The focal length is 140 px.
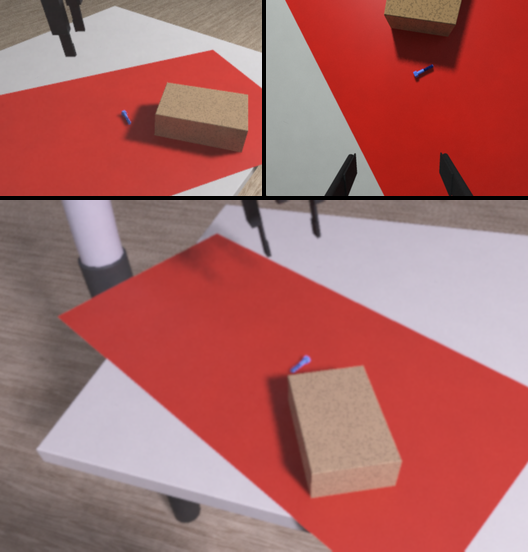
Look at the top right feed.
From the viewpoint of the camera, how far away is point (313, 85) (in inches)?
10.90

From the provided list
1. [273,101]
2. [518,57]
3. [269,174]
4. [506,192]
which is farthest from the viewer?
[269,174]

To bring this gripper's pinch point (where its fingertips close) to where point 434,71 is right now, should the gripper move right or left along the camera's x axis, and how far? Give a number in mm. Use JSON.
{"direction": "right", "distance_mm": 64}

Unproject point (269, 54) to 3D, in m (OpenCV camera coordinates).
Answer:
(-0.262, -0.089, 0.284)

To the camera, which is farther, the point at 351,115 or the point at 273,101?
the point at 273,101

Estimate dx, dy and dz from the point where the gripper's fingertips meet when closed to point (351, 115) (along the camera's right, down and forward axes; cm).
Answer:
(-9.0, -1.8, 16.1)

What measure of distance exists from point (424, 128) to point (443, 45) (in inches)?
5.78

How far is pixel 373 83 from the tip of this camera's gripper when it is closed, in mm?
172

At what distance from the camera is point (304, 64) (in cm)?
27.5

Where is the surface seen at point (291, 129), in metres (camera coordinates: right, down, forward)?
(-0.225, 0.068, 0.298)

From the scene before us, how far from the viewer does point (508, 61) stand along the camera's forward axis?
219mm

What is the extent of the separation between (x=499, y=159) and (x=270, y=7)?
510 millimetres

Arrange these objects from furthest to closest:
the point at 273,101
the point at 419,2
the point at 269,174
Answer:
the point at 269,174 > the point at 273,101 > the point at 419,2

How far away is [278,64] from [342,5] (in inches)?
7.02

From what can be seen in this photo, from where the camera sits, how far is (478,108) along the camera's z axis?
23.4 centimetres

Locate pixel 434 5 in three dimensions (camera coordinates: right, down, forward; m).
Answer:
(0.048, -0.120, 0.180)

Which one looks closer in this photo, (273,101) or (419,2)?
(419,2)

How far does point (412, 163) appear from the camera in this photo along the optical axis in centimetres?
26.4

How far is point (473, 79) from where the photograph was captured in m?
0.230

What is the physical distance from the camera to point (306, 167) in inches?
11.96

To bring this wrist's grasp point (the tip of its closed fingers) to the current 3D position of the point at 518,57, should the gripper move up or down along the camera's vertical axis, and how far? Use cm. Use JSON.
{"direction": "up", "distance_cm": 11.5}

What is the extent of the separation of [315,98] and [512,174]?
0.388 metres

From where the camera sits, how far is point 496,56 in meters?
0.220

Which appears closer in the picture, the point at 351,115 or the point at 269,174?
the point at 351,115

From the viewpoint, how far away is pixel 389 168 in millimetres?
273

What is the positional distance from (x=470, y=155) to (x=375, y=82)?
0.705ft

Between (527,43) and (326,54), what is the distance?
1.110ft
